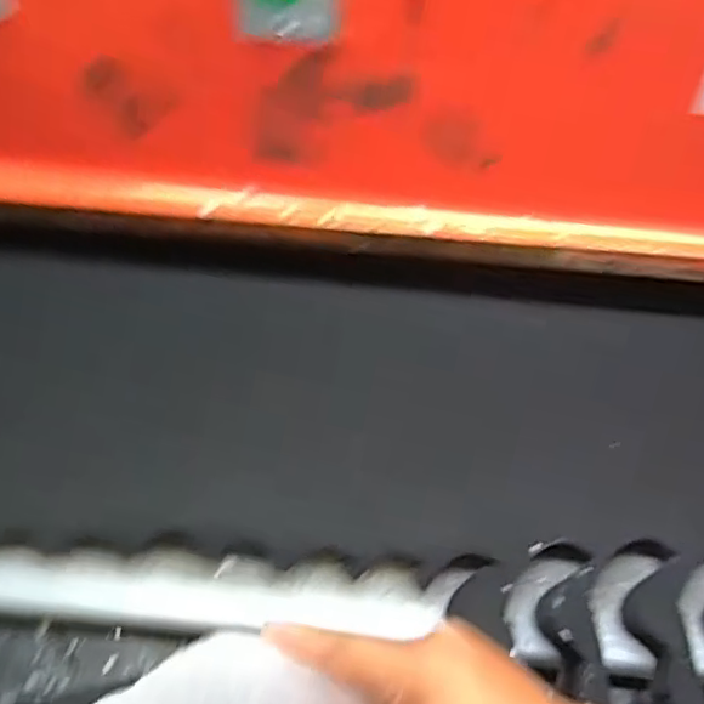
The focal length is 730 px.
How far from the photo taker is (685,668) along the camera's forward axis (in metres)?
0.45

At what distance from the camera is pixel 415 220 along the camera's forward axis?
2.035 feet

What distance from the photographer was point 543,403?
70.3cm

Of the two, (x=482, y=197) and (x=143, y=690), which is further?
(x=482, y=197)

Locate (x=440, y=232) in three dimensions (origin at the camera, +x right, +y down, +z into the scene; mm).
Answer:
(73, -83, 614)

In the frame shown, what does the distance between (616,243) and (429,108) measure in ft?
0.59

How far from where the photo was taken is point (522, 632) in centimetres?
48.7

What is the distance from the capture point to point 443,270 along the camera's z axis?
0.72m

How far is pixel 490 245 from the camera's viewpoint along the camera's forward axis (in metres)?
0.61

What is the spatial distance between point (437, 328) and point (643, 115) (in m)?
0.26

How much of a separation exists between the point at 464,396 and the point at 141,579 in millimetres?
359

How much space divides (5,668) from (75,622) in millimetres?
59

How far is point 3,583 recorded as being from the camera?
1.675 ft

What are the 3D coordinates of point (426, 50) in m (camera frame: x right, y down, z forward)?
(0.051, -0.182, 0.531)

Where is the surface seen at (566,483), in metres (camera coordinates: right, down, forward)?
(0.210, 0.135, 0.684)

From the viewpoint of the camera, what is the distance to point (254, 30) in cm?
53.2

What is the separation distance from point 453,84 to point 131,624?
44.3 cm

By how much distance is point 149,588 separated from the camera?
51.6cm

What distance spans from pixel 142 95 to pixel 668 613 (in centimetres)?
52.4

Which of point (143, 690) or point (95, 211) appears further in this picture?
point (95, 211)
